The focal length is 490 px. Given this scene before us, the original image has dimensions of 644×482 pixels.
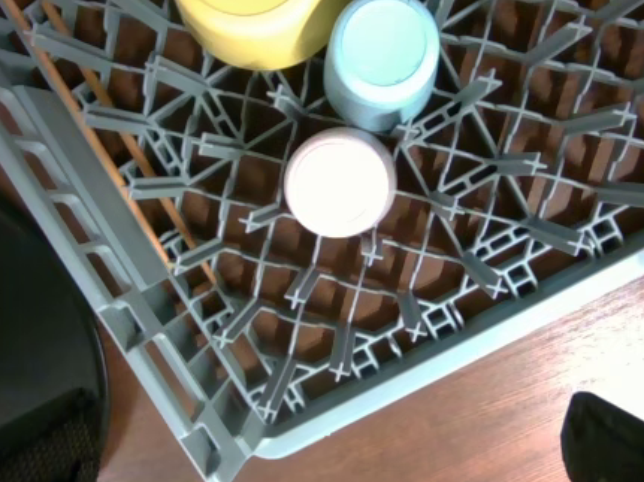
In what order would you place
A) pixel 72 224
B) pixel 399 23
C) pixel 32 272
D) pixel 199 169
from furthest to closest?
pixel 32 272 → pixel 199 169 → pixel 72 224 → pixel 399 23

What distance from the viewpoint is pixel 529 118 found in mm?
346

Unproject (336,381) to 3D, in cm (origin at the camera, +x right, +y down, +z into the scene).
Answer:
(1.2, 11.3, 38.9)

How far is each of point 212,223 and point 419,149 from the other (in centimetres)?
16.8

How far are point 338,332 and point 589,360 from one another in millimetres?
198

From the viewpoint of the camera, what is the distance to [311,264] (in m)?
0.375

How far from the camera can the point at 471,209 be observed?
1.155 feet

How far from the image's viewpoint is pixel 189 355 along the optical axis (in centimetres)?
35.5

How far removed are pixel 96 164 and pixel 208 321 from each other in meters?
0.145

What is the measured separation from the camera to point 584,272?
350mm

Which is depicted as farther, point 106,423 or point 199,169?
point 106,423

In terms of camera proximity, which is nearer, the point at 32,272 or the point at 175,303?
the point at 175,303

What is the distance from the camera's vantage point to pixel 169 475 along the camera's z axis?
16.90 inches

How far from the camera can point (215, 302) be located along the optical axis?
387 millimetres

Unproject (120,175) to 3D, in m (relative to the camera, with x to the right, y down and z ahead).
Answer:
(-0.154, -0.050, 0.371)

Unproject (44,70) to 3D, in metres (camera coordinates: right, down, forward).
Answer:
(-0.204, -0.125, 0.356)

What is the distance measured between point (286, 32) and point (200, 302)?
215 mm

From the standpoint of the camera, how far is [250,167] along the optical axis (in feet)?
1.230

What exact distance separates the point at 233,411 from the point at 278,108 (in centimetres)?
23.3

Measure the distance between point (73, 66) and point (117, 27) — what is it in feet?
0.148

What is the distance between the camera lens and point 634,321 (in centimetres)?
36.7

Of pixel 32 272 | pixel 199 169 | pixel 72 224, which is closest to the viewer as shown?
pixel 72 224
